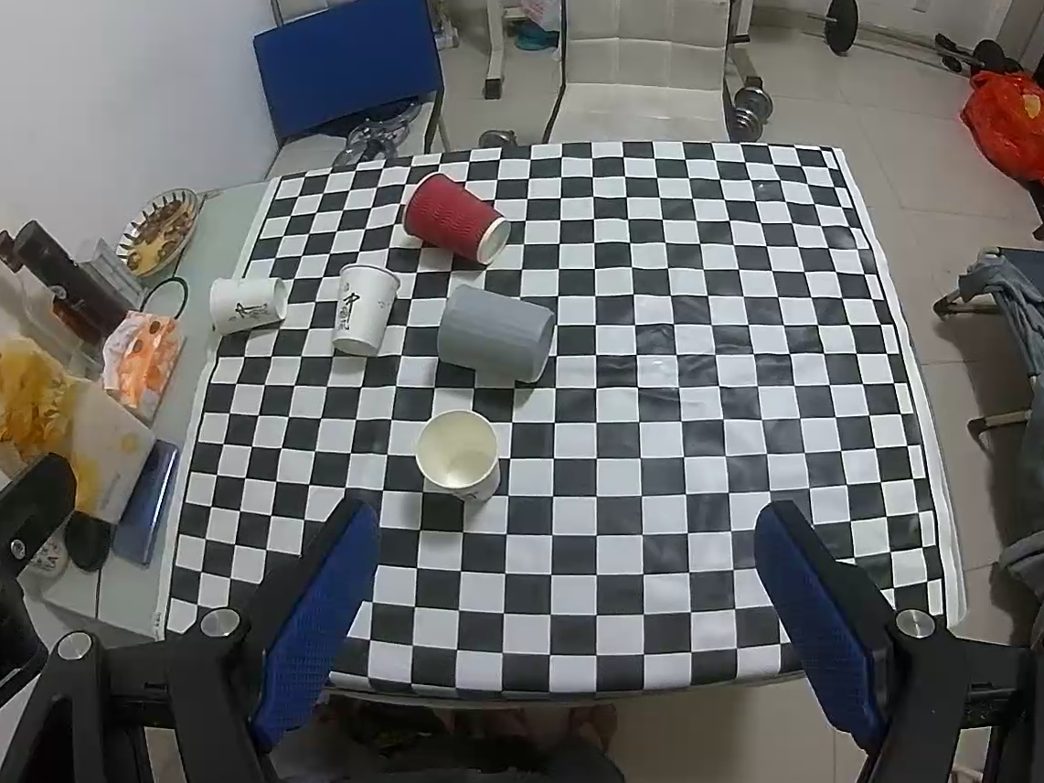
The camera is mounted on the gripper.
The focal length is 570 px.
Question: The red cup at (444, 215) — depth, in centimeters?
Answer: I'd estimate 61.3 centimeters.

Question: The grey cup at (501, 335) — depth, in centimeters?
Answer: I'd estimate 53.3 centimeters.

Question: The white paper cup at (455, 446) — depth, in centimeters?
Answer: I'd estimate 47.7 centimeters.

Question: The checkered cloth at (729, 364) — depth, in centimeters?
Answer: I'd estimate 59.0 centimeters.

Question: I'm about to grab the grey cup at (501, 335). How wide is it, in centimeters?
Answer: Close to 7.6 centimeters.

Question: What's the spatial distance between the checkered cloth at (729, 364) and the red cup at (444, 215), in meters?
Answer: About 0.354 meters, straight-line.

